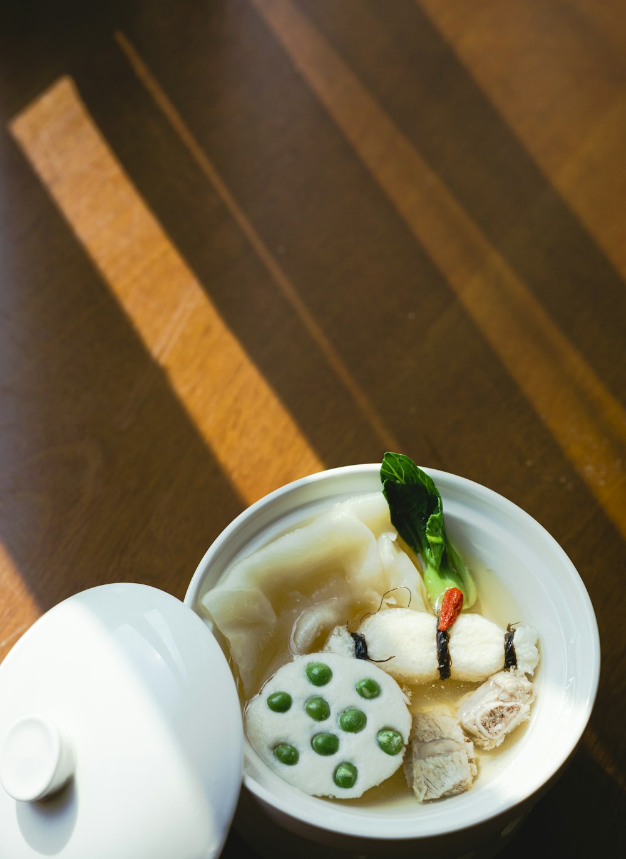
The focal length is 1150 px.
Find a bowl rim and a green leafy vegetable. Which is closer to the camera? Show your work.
Bowl rim: pixel (328, 810), depth ≈ 35.5 cm
Green leafy vegetable: pixel (425, 528), depth ≈ 41.6 cm
Comparison: 35.5 < 41.6
Closer: bowl rim
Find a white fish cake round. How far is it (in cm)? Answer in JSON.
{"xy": [329, 725], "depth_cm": 37.7}
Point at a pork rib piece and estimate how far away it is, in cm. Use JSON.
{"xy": [439, 757], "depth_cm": 37.8}
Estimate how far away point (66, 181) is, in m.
0.562
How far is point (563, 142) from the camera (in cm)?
59.7
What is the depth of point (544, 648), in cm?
39.5
